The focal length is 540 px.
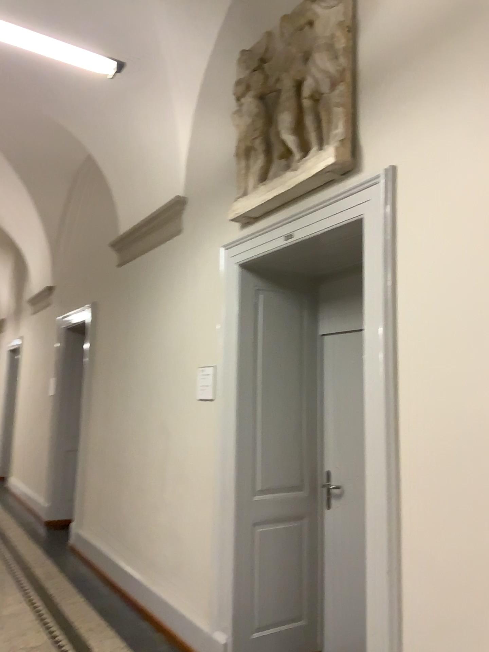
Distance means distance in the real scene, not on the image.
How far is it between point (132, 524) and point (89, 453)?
683 millimetres

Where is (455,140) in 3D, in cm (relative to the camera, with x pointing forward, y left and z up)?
(204, -80, 67)

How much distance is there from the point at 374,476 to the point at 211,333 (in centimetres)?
162

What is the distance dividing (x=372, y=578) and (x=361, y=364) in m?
1.16

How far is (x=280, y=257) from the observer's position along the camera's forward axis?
122 inches

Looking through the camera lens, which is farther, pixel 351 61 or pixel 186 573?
pixel 186 573

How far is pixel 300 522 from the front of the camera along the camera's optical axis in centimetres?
328

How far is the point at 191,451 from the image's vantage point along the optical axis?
3.56 m

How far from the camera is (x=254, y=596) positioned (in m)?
3.13

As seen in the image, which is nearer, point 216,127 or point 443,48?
point 443,48

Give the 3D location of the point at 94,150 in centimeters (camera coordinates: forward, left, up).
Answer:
(495, 136, 154)

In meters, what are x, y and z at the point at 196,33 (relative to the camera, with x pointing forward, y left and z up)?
(3.80, 0.33, 2.00)

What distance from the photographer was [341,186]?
2494 mm

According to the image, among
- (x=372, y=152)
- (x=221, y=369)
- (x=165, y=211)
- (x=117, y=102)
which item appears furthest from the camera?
(x=117, y=102)

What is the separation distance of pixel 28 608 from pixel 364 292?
330 centimetres

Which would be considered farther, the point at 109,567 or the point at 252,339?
the point at 109,567

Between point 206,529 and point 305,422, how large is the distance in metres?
0.89

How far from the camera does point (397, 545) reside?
2.05 m

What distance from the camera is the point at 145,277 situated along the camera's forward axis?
464 cm

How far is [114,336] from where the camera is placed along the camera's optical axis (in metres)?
4.70

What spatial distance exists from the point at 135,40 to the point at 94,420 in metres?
2.95

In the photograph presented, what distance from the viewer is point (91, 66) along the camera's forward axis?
230 cm

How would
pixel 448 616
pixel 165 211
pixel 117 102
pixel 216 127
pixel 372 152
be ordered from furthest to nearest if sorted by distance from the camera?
pixel 117 102 → pixel 165 211 → pixel 216 127 → pixel 372 152 → pixel 448 616
